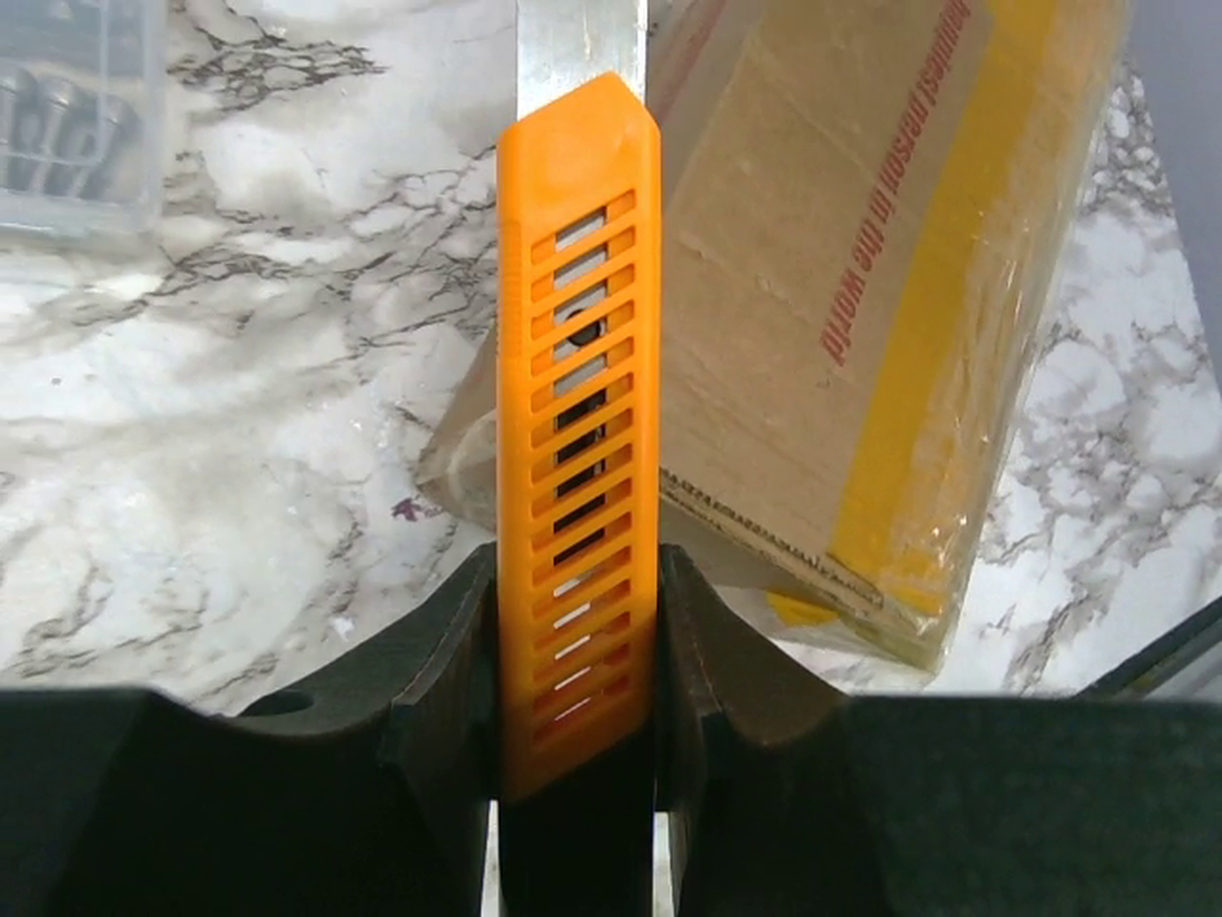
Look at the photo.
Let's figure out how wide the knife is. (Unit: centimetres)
The knife has a width of 2 centimeters.
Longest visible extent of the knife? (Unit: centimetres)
The estimate for the length of the knife is 10 centimeters.
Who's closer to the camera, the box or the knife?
Of the box and the knife, the shallower in depth is the knife.
